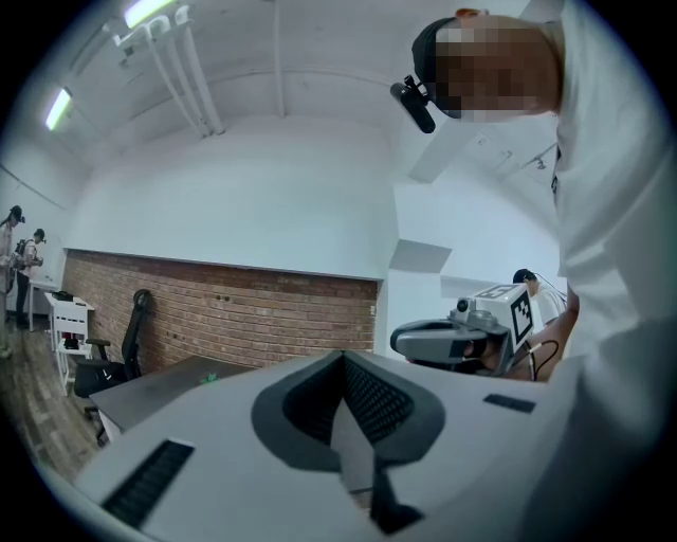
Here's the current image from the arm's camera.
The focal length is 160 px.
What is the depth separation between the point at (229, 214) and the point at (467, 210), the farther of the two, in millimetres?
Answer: It's 283 mm farther away.
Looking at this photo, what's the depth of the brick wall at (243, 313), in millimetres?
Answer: Close to 967 mm.
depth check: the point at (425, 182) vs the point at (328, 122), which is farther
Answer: It would be the point at (328, 122).
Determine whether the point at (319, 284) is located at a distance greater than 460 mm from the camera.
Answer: Yes
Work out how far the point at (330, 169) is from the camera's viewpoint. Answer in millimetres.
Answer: About 1134 mm from the camera.
